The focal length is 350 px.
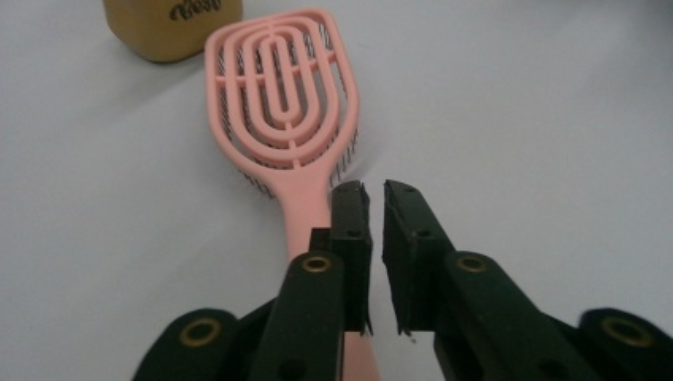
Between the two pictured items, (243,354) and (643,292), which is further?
(643,292)

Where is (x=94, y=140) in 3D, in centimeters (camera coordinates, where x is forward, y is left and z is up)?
(19.3, 13.7, 2.8)

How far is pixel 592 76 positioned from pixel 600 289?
0.15 metres

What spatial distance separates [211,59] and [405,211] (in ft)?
0.47

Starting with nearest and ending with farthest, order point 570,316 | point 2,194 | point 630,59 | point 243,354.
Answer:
1. point 243,354
2. point 570,316
3. point 2,194
4. point 630,59

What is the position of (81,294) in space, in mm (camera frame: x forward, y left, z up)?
(152, 114, -46)

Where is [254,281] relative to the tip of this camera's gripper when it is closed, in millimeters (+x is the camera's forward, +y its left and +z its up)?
(43, 47, -34)

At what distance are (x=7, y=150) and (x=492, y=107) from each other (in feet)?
0.92

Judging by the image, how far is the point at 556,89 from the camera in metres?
0.22

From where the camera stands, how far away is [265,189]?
17.5 centimetres

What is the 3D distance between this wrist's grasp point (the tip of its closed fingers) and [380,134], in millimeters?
97

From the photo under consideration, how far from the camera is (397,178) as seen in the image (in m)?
0.19

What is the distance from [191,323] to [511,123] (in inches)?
8.18

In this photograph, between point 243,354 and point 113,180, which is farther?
point 113,180

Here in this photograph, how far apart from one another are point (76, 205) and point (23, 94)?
9.6 centimetres

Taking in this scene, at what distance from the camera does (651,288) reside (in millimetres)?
160

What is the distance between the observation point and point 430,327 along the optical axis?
77mm

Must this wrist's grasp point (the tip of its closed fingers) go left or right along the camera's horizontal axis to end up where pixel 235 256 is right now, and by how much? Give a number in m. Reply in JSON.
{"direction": "left", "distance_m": 0.057}

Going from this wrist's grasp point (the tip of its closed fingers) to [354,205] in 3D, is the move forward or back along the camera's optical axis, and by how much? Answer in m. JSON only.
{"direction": "back", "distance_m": 0.021}

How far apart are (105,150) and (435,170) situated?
18.3 centimetres

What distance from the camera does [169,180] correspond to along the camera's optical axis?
0.18 m

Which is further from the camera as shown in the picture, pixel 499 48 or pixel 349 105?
pixel 499 48

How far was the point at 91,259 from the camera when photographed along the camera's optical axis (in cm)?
16.0

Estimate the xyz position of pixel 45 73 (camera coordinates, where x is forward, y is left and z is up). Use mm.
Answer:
(218, 186, 74)

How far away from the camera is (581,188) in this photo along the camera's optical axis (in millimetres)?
186

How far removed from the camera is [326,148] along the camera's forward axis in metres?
0.16

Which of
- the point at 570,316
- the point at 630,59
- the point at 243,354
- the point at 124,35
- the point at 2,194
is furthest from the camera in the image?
the point at 630,59
